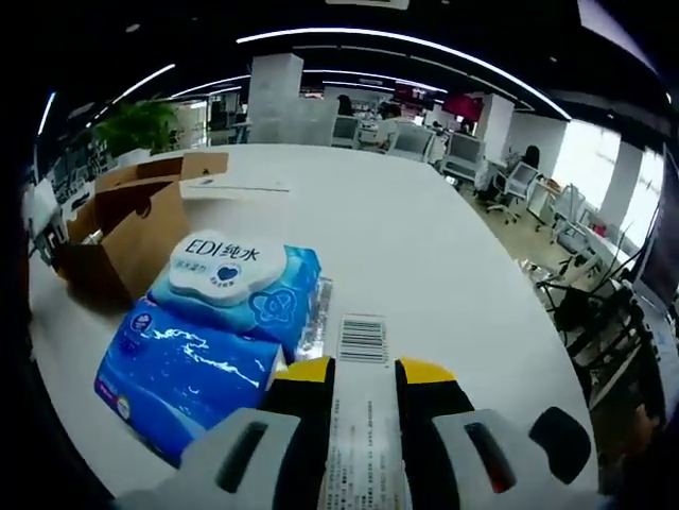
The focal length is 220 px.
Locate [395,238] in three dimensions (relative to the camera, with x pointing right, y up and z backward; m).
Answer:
(0.062, 0.033, -0.345)

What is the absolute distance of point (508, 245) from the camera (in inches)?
88.90

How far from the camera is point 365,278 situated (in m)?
0.262

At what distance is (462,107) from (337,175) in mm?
3182

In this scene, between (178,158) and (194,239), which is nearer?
(194,239)

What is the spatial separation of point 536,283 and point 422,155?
186.6cm

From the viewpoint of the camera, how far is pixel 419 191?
0.557m

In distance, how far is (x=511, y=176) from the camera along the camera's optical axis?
229.6 centimetres

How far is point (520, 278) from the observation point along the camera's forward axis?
308 millimetres

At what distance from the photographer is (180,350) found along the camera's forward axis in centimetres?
9.6

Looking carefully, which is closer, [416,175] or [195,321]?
[195,321]

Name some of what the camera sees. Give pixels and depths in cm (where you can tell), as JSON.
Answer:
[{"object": "shoe box", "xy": [133, 228]}, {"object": "white table", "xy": [424, 255], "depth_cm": 31.9}, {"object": "green plant", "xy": [138, 119]}]

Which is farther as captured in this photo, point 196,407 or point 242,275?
point 242,275

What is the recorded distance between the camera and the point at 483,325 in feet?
0.727

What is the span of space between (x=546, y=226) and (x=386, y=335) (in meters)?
4.730

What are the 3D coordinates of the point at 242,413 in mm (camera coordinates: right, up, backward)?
(-37, -50, -53)

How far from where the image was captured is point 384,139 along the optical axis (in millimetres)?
2155

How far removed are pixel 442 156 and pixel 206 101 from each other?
587.1 centimetres
